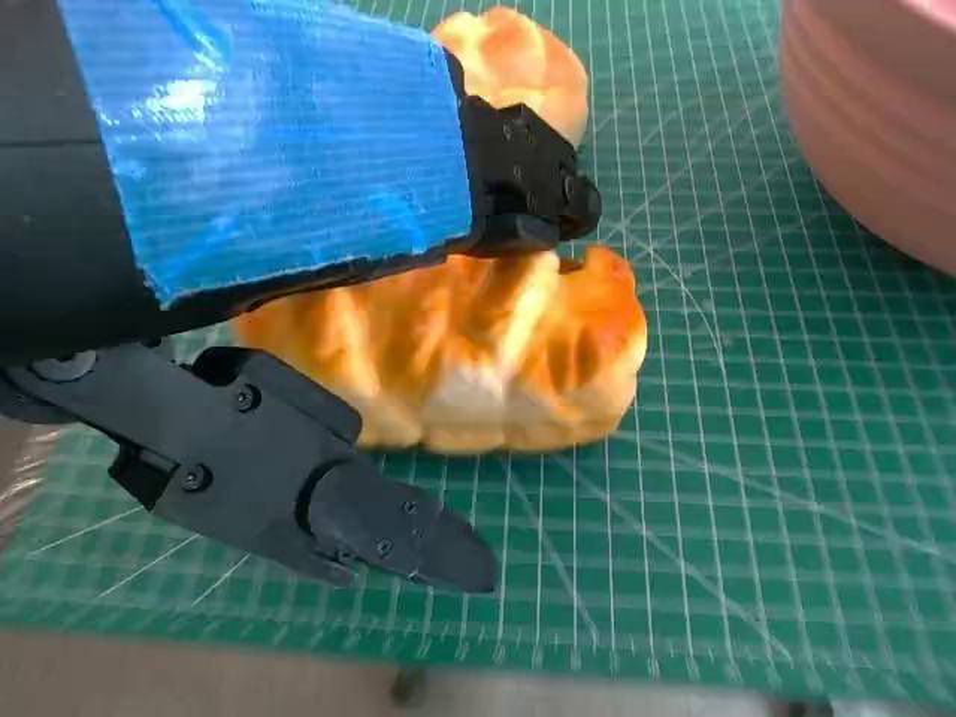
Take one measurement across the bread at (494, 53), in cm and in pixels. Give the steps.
Actual size ≈ 6.1 cm
Endpoints: (439, 25), (585, 99)
Size in the image = √((585 − 439)² + (99 − 25)²) = 164 px
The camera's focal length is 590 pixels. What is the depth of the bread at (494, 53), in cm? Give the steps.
Distance from the camera = focal length × actual size ÷ size in the image = 590 × 6.1 ÷ 164 = 21.9 cm
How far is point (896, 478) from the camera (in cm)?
16.5
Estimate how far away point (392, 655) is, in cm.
14.8
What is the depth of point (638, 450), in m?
0.173
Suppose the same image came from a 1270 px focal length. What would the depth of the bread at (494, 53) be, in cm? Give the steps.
Distance from the camera = focal length × actual size ÷ size in the image = 1270 × 6.1 ÷ 164 = 47.2 cm
